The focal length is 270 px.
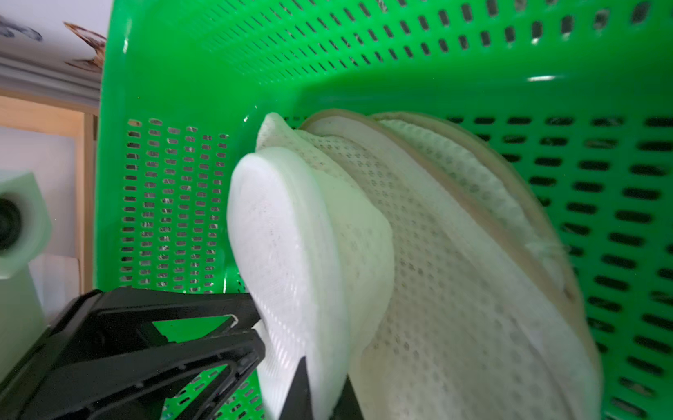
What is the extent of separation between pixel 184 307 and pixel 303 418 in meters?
0.107

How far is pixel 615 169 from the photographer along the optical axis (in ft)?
0.311

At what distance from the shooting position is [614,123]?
9.5 centimetres

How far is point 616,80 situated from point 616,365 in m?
0.086

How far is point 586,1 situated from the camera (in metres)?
0.079

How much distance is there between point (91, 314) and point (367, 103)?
182 millimetres

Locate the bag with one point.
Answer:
(471, 304)

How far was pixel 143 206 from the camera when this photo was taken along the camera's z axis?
8.29 inches

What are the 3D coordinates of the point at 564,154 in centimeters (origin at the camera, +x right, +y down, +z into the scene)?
(8.1, -1.8, 10.2)

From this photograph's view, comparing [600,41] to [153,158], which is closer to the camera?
[600,41]

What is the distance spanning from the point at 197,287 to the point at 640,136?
0.948 ft

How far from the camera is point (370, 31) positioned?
0.388ft

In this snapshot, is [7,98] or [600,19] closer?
[600,19]

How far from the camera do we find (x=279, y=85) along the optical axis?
190 mm

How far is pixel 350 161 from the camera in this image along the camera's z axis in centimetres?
13.1

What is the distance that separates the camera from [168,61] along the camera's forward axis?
0.187 metres

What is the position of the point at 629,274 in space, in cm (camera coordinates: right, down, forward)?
(9.3, 1.9, 9.2)

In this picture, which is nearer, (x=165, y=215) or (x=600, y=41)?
(x=600, y=41)
